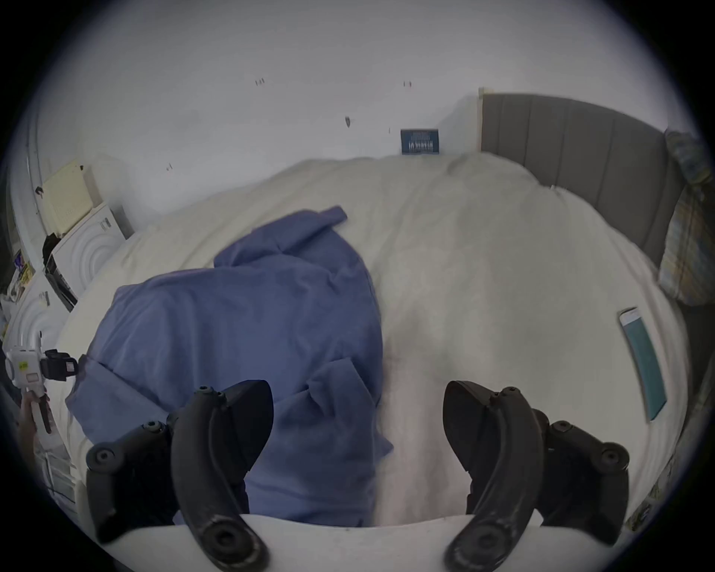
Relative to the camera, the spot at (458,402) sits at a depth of 8.9cm.
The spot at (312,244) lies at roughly 28.7cm from the camera.
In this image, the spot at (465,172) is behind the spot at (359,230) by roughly 14.9cm.
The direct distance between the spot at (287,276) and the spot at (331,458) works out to 19.2cm.
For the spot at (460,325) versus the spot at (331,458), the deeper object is the spot at (460,325).
